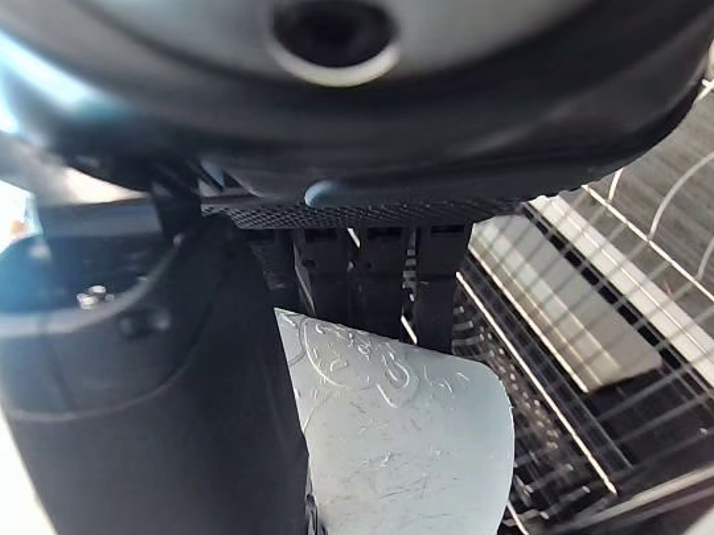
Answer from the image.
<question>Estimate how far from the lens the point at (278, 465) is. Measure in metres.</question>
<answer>0.066</answer>
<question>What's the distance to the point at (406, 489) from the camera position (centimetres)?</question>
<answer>10.2</answer>
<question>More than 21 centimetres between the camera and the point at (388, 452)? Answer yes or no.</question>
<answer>No</answer>
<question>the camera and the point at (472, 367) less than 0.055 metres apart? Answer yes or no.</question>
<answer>No</answer>
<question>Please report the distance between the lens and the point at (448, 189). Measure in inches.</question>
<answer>2.5</answer>
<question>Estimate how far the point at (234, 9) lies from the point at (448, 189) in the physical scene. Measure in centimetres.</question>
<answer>3.7</answer>
